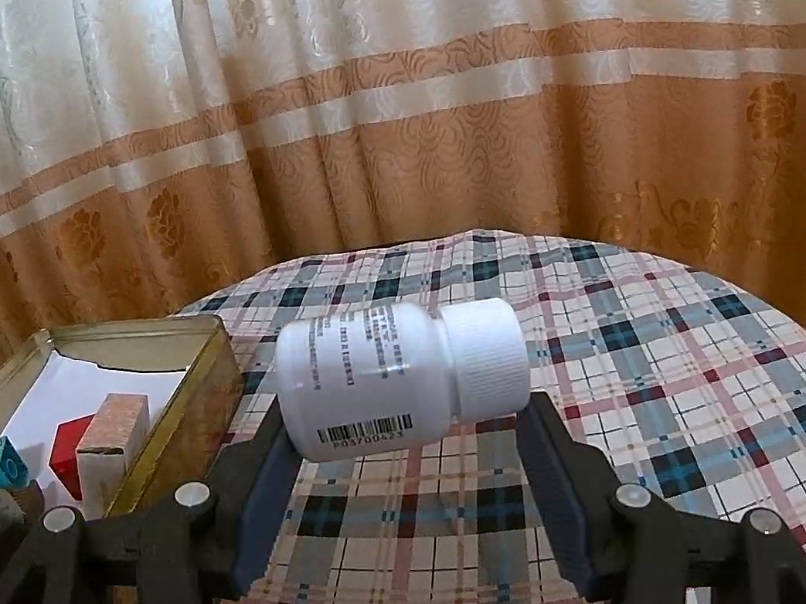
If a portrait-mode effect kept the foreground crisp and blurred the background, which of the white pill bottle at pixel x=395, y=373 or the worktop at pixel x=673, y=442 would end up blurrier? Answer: the worktop
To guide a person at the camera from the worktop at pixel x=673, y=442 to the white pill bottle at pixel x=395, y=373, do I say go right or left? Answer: left
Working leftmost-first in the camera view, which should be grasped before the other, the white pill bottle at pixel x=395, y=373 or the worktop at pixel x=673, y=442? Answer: the white pill bottle
